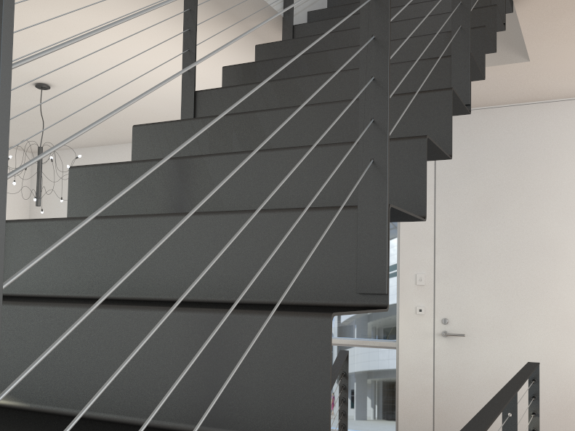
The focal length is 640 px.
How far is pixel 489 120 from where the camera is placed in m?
4.12

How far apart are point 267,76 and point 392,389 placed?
107 inches

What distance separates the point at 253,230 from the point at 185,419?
1.23 feet

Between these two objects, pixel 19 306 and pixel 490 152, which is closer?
pixel 19 306

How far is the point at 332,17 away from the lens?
3028 mm

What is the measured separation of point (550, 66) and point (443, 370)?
1910mm

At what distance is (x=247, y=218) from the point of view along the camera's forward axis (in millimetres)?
1132

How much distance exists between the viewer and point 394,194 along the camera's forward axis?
1279 mm

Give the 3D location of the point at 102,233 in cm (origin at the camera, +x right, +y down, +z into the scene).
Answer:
(-37, 4, 127)

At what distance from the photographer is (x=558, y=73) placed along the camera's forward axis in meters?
3.51

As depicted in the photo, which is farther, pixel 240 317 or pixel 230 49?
pixel 230 49

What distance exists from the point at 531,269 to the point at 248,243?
126 inches

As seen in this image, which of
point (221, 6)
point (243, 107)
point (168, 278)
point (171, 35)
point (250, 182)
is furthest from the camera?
point (171, 35)

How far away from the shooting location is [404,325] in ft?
13.8

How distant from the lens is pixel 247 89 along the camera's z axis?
6.66 feet

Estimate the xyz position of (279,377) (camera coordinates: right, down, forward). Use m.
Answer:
(-0.01, 0.21, 0.81)

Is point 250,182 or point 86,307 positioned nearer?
point 86,307

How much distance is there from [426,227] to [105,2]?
2.43 m

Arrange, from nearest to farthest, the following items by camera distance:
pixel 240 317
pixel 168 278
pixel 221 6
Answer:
pixel 240 317 → pixel 168 278 → pixel 221 6

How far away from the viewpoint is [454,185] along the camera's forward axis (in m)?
4.17

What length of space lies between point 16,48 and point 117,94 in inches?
31.7

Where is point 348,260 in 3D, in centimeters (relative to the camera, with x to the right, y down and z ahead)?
(10, 7, 104)

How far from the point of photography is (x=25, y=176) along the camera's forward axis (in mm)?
5744
